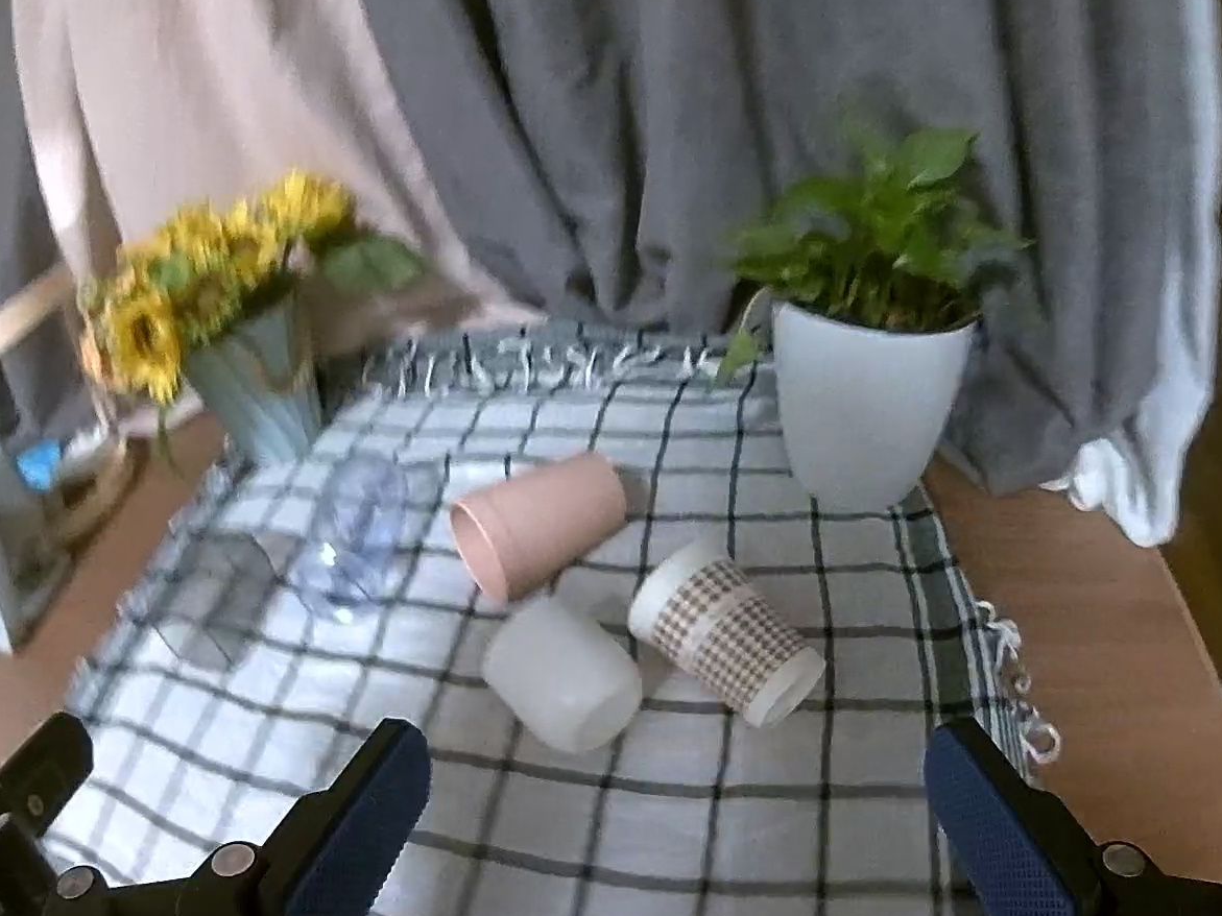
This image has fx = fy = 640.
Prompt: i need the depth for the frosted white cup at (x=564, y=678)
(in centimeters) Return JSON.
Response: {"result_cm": 30.4}

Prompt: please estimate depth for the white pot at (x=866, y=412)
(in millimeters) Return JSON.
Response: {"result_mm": 391}

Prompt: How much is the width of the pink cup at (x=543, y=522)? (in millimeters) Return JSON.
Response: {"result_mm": 67}

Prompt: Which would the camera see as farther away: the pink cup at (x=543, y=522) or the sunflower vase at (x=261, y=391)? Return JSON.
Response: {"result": "sunflower vase"}

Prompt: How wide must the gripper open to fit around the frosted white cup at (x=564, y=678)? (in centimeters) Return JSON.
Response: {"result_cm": 8.3}

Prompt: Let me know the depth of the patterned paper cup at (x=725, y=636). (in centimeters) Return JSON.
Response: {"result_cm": 32.1}

